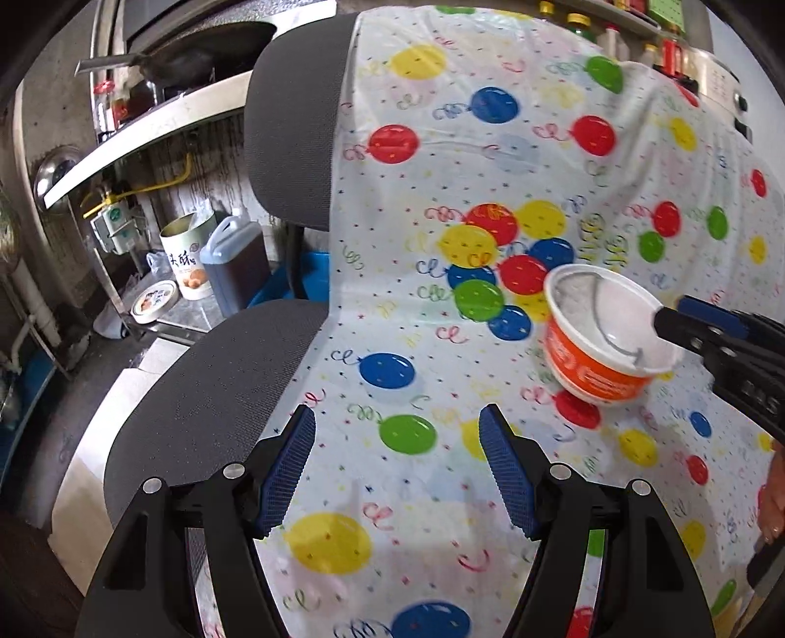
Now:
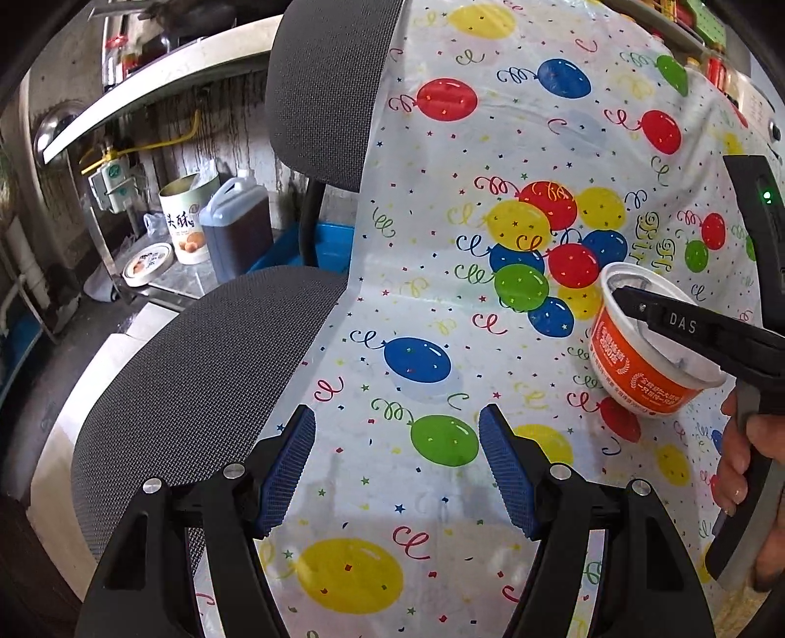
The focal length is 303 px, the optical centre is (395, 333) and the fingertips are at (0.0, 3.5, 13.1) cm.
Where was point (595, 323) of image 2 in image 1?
[547, 325]
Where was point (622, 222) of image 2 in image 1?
[563, 229]
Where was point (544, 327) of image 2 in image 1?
[503, 333]
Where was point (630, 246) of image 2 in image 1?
[577, 249]
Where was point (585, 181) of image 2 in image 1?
[522, 197]
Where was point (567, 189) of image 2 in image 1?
[507, 207]
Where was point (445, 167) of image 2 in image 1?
[398, 204]
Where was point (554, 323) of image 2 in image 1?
[512, 328]
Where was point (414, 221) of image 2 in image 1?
[378, 253]
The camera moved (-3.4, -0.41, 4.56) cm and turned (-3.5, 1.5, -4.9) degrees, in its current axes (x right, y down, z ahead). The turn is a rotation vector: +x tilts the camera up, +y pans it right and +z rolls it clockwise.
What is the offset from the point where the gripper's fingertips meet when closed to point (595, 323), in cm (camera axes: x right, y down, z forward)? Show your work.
Same point in image 1: (547, 325)
Lens distortion: too large to triangulate
Depth by eye ≈ 21.4 cm
Right of the camera ≈ 16.8 cm
Down from the camera ≈ -0.9 cm
Offset = (right, down, depth) - fingertips = (16.8, -0.9, 21.4) - (0.0, 3.5, 13.1) = (16.8, -4.4, 8.3) cm
Is that point where the fingertips would close? no
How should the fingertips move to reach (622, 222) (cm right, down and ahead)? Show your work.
Same point in image 1: (563, 229)
Lens distortion: too large to triangulate
Depth by eye ≈ 19.3 cm
Right of the camera ≈ 19.5 cm
Down from the camera ≈ -9.6 cm
Offset = (right, down, depth) - fingertips = (19.5, -9.6, 19.3) - (0.0, 3.5, 13.1) = (19.5, -13.1, 6.2) cm
Is that point where the fingertips would close? no
